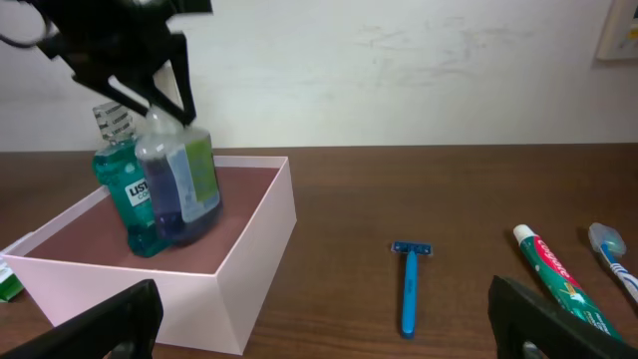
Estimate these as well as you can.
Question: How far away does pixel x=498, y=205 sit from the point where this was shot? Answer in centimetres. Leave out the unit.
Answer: 42.0

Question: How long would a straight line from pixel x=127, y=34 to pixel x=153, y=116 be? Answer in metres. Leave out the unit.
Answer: 0.075

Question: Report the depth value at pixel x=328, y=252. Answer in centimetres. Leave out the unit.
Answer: 36.7

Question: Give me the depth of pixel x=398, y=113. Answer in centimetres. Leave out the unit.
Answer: 58.3

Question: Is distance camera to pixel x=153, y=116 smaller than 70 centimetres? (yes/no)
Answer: Yes.

